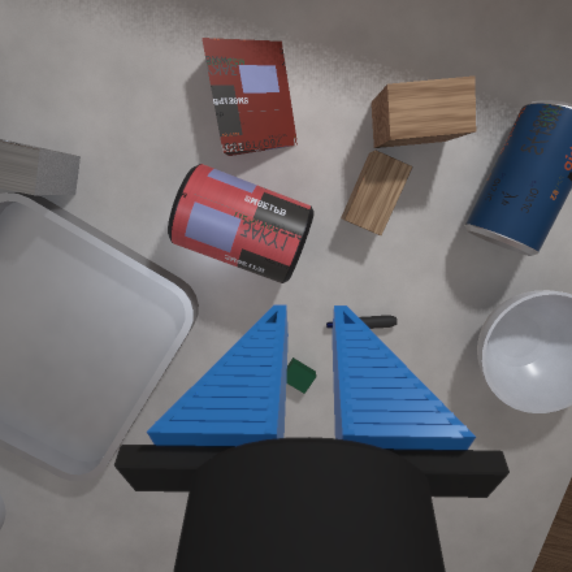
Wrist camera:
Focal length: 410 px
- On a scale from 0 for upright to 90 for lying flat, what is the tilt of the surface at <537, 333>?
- 88°
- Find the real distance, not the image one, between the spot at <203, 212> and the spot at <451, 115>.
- 21.1 cm
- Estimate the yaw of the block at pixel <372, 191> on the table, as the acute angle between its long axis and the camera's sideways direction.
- 67°
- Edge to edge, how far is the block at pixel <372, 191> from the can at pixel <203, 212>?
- 2.9 cm
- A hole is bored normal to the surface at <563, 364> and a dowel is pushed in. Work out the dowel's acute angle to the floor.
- 35°
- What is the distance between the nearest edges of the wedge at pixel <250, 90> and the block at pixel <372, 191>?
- 6.5 cm
